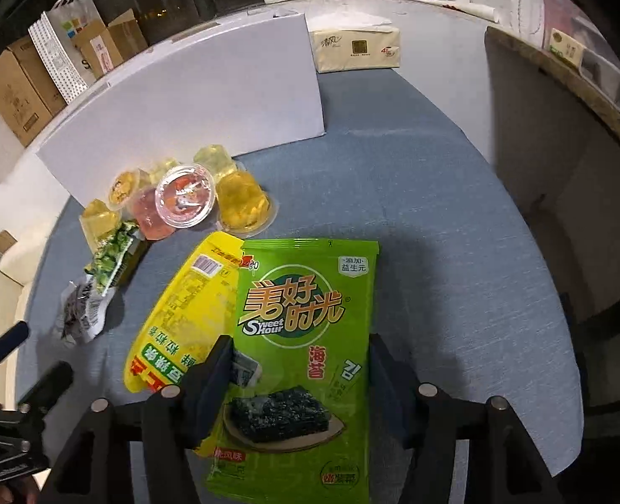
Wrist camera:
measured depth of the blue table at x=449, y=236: 0.153 m
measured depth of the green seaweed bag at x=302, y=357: 0.107 m
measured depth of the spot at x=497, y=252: 0.142 m
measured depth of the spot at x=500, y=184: 0.174 m
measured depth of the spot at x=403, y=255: 0.150 m
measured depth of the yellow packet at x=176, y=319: 0.124 m
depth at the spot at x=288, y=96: 0.185 m
